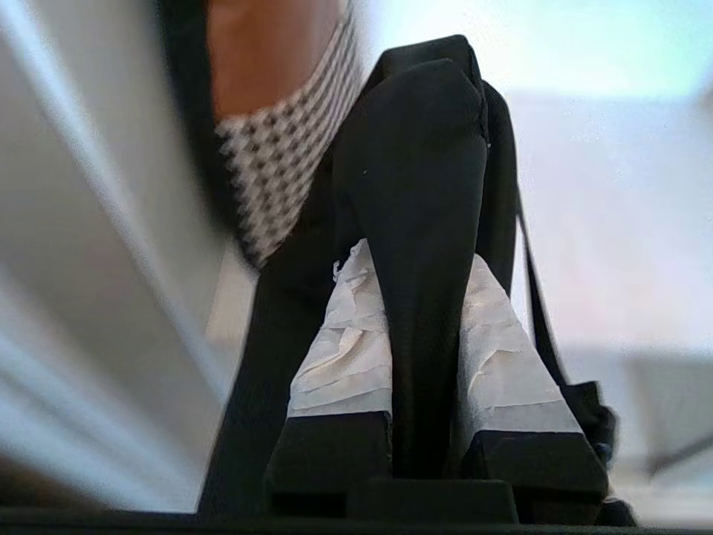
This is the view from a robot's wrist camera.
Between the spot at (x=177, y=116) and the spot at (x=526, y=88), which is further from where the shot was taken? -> spot at (x=526, y=88)
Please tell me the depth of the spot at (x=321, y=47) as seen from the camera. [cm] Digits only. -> 47.0
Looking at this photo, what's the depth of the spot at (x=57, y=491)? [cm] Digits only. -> 46.9
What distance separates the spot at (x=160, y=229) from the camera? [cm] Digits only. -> 43.9
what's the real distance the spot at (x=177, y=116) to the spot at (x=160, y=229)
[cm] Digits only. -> 10.5
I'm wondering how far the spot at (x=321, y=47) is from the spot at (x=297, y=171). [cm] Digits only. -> 12.0
